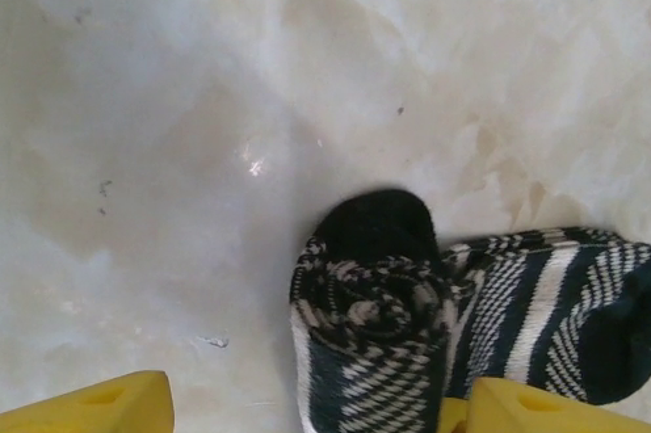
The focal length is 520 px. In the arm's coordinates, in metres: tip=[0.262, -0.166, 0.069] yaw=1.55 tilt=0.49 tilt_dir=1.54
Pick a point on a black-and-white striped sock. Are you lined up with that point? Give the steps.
Black-and-white striped sock: pixel (385, 341)
Spot straight below the gripper: (221, 257)
Offset right in the image: about 0.025 m
Offset up in the image: about -0.007 m
Image right, in the arm's axes = (cos(yaw), sin(yaw)) = (cos(1.55), sin(1.55)) = (0.021, 1.000)
Image up, in the arm's axes = (-sin(yaw), cos(yaw)) = (-1.000, 0.021)
Move = offset right * image right + offset up * image up = 0.025 * (0.021, 1.000) + (-0.007) * (-1.000, 0.021) = (0.008, 0.025) m
New position = tip + move = (0.262, -0.166) + (0.008, 0.025) = (0.270, -0.141) m
Distance to move = sqrt(0.008^2 + 0.025^2) = 0.026 m
Lined up (within 0.02 m)? 0.026 >= 0.02, so no
